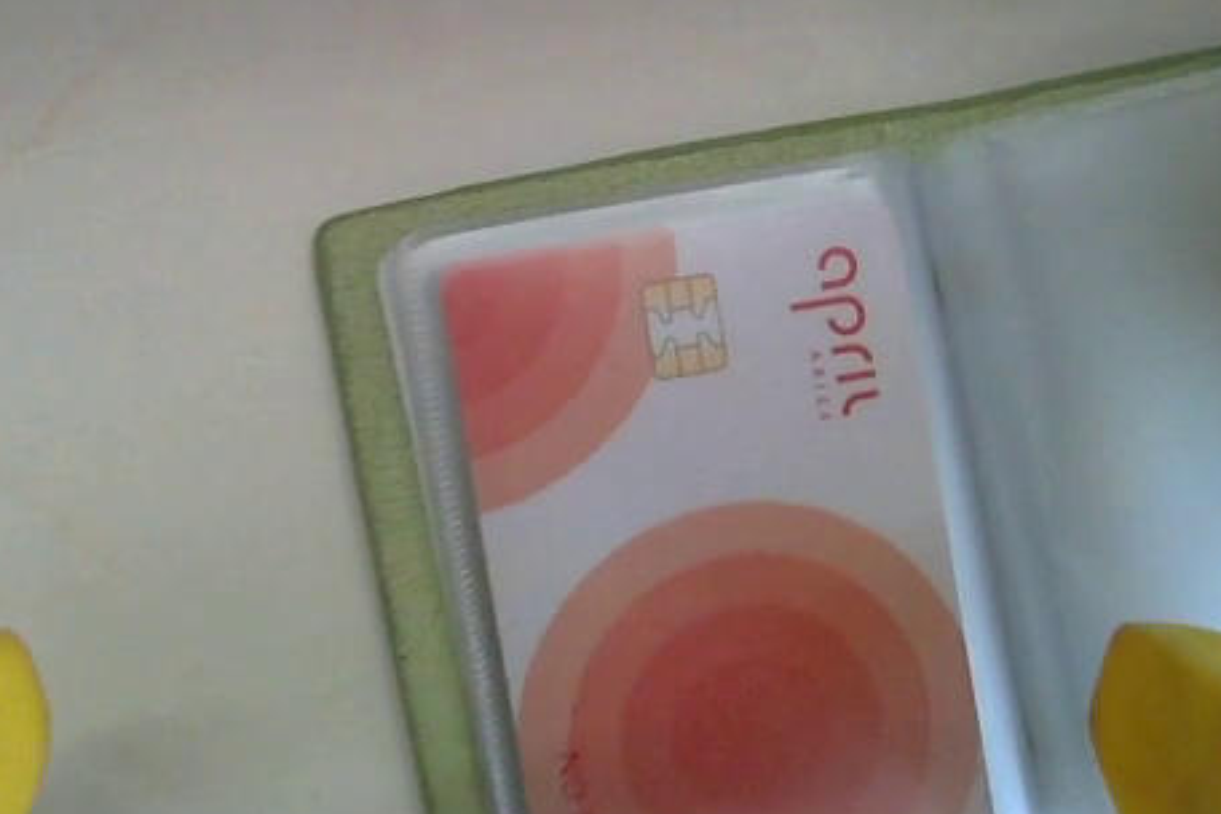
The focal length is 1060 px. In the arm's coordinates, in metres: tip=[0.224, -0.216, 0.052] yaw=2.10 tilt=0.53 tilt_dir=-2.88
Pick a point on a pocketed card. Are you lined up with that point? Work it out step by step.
Pocketed card: pixel (692, 440)
Where the gripper would land: (529, 611)
Offset right in the image ~ 0.018 m
Offset up in the image ~ 0.019 m
Image right, in the arm's axes = (cos(yaw), sin(yaw)) = (cos(2.10), sin(2.10)) = (-0.505, 0.863)
Image up, in the arm's axes = (-sin(yaw), cos(yaw)) = (-0.863, -0.505)
Move = offset right * image right + offset up * image up = 0.018 * (-0.505, 0.863) + 0.019 * (-0.863, -0.505) = (-0.025, 0.006) m
New position = tip + move = (0.224, -0.216) + (-0.025, 0.006) = (0.199, -0.210) m
Length of the move = sqrt((-0.025)**2 + 0.006**2) = 0.026 m
Lined up (within 0.02 m)? 0.026 >= 0.02, so no
